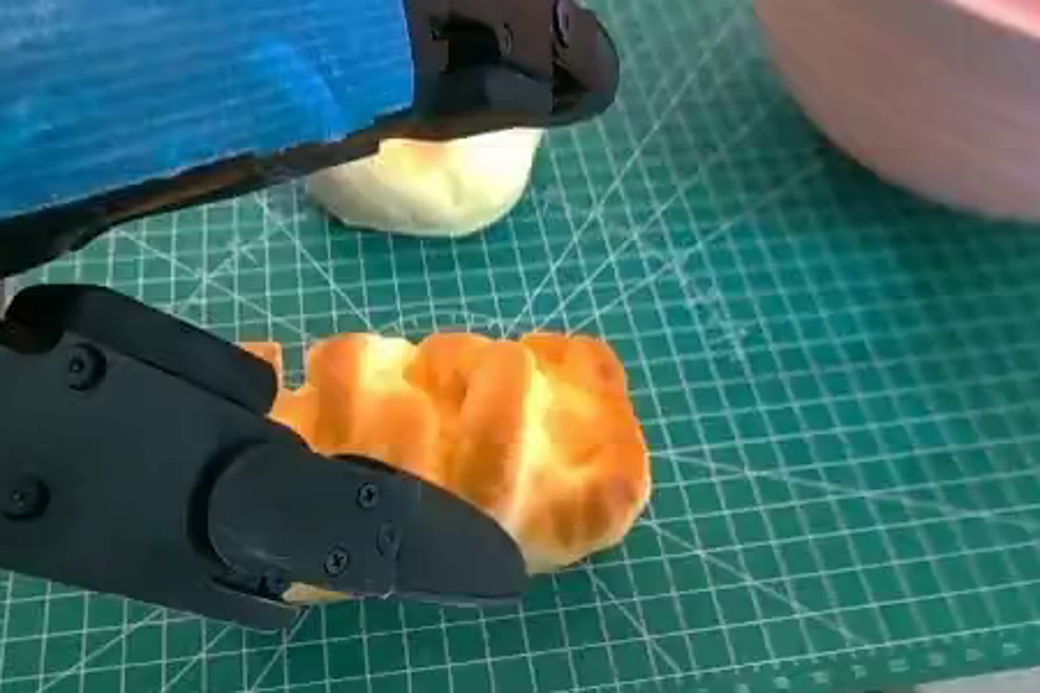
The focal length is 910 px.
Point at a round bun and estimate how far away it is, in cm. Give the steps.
Pixel: (428, 179)
Opposite edges: (311, 198), (530, 178)
Size in pixels = √((530 − 311)² + (198 − 178)²) = 220 px
Actual size ≈ 6.8 cm
Distance = focal length × actual size ÷ size in pixels = 910 × 6.8 ÷ 220 = 28.1 cm
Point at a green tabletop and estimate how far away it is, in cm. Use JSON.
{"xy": [902, 414], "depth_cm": 25.4}
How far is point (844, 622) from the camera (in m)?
0.223
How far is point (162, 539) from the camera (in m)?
0.090
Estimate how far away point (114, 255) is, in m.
0.281
